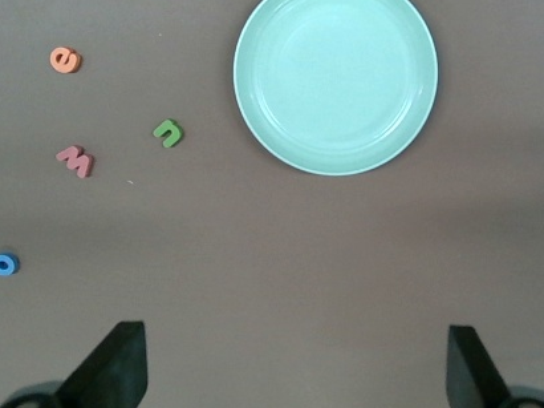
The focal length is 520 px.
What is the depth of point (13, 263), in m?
0.565
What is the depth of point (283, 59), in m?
0.515
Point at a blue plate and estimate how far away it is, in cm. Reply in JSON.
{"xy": [336, 61], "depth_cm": 51.7}
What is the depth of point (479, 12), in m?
0.510
